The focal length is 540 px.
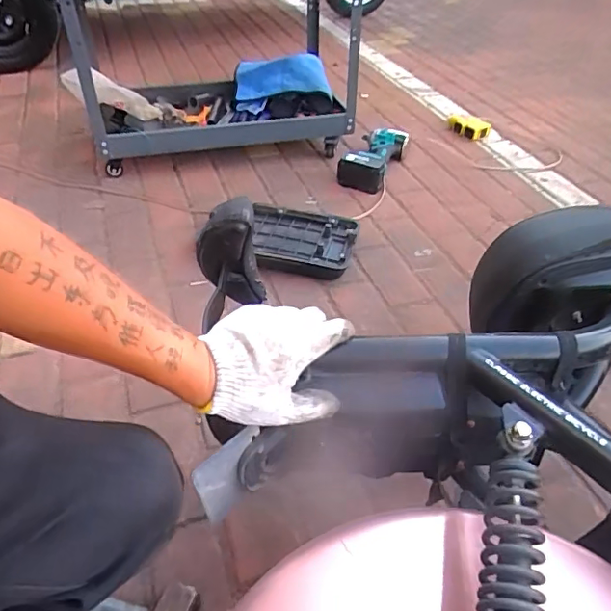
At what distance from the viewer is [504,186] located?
143.4cm

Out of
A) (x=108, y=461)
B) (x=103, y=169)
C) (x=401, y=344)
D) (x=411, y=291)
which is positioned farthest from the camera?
(x=103, y=169)

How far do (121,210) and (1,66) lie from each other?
1245 mm

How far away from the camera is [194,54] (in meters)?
2.441

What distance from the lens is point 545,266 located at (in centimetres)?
60.8

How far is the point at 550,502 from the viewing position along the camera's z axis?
74.9 cm

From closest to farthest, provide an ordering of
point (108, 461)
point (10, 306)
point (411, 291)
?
point (10, 306) < point (108, 461) < point (411, 291)

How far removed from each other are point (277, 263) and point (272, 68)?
0.675 meters

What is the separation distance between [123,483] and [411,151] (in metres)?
1.414

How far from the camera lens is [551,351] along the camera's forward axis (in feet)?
1.745

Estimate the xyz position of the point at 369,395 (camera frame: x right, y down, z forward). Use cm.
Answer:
(6.4, 9.0, 53.5)

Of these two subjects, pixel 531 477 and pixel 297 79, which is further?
pixel 297 79

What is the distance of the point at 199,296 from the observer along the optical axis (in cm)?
107.7

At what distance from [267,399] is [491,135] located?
1460mm

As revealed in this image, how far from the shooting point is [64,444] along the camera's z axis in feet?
1.363

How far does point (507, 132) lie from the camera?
5.953 ft

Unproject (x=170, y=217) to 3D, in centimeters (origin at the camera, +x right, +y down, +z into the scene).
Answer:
(-32.3, -21.0, 128.1)

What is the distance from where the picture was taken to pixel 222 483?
533mm

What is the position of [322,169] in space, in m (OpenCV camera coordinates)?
(0.048, -0.387, 1.524)

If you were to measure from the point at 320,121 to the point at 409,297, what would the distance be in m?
0.656

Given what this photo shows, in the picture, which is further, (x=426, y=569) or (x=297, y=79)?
(x=297, y=79)

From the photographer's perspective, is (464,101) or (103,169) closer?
(103,169)

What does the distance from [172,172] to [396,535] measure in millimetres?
1227
